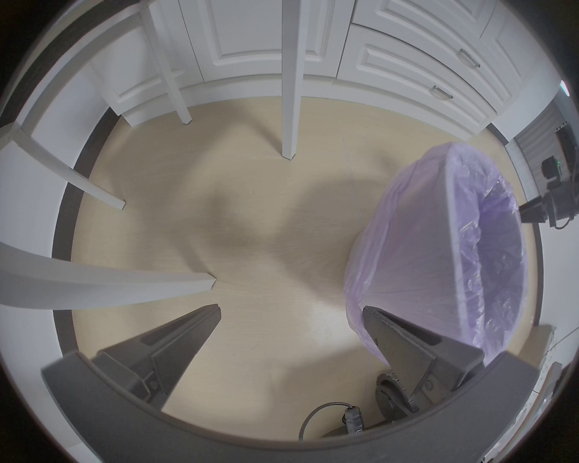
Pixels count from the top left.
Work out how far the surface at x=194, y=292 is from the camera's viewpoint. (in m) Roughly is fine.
I'd estimate 0.22 metres.
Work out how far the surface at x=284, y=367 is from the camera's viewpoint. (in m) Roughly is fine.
I'd estimate 0.25 metres.
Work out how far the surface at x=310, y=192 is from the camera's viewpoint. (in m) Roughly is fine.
I'd estimate 0.33 metres.
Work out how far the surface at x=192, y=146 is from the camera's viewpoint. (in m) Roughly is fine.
I'd estimate 0.36 metres.
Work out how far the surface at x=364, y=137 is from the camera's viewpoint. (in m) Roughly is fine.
I'd estimate 0.39 metres.
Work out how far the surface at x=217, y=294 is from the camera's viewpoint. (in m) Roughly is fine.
I'd estimate 0.28 metres.
